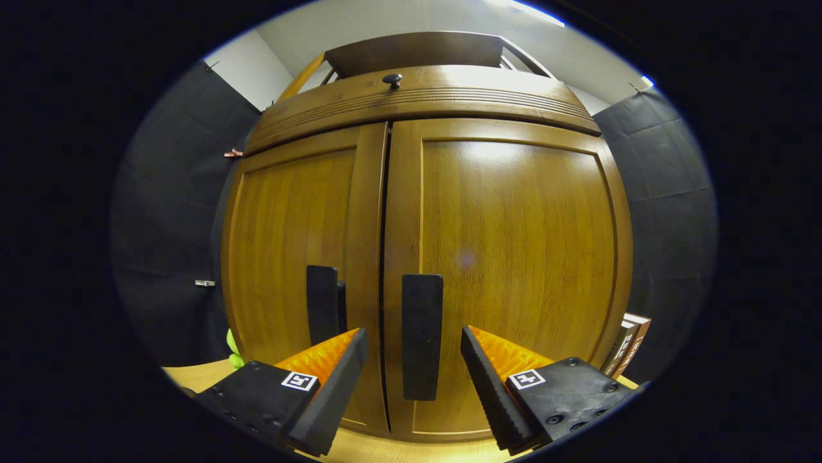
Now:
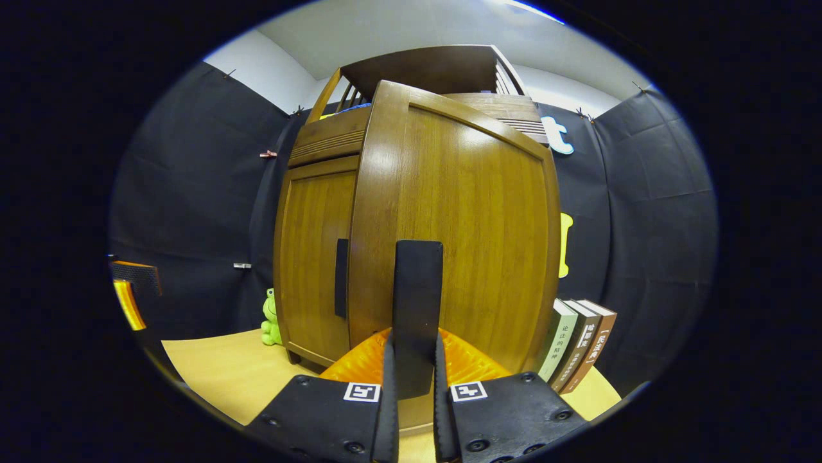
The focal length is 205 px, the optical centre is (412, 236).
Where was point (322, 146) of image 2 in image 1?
[289, 124]
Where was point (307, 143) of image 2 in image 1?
[270, 124]
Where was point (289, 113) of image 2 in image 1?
[261, 109]
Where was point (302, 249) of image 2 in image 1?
[256, 276]
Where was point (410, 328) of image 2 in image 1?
moved
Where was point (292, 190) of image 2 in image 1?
[244, 187]
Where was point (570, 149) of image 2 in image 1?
hidden
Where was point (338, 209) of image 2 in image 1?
[305, 213]
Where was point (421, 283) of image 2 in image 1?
moved
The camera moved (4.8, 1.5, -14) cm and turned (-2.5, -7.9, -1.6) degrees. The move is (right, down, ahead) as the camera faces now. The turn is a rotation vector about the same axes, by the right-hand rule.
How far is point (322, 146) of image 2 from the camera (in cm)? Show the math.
Same point in image 1: (289, 124)
Lens distortion: too large to triangulate
Depth ≈ 38.8 cm
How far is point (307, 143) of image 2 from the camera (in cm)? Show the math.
Same point in image 1: (270, 124)
Lens distortion: too large to triangulate
Depth ≈ 40.4 cm
